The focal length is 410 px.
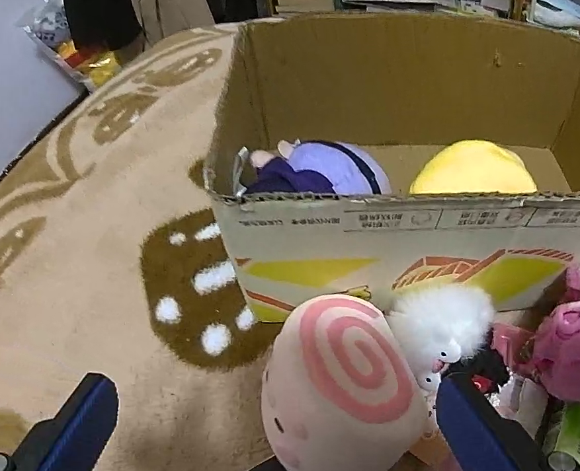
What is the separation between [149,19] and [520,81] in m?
1.040

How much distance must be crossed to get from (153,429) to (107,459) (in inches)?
1.28

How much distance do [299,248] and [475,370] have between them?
0.097 meters

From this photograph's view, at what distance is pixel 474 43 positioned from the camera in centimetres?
22.2

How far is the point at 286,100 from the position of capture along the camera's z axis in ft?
0.871

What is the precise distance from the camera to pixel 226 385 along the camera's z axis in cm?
20.7

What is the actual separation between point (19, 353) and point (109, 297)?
77 mm

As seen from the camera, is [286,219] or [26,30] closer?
[286,219]

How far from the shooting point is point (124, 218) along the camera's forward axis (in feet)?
0.916

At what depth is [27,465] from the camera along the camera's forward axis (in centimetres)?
6.0

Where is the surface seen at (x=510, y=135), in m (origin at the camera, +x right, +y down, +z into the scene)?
(0.172, -0.081, 0.280)

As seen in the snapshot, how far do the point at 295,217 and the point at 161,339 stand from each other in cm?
12.9

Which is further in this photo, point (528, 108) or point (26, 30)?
point (26, 30)

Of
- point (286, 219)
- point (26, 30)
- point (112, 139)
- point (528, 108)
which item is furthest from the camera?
point (26, 30)

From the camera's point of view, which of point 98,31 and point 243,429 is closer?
point 243,429

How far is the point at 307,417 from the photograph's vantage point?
0.136 metres

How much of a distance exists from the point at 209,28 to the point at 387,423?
22.77 inches

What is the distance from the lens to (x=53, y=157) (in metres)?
0.371

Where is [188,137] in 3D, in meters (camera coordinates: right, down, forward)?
(-0.084, -0.083, 0.328)

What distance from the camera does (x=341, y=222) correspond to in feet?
0.475

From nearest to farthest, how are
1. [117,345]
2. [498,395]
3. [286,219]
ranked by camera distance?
[286,219] < [498,395] < [117,345]

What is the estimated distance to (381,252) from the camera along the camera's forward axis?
161 mm

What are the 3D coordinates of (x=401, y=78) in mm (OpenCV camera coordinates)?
(73, -104, 248)
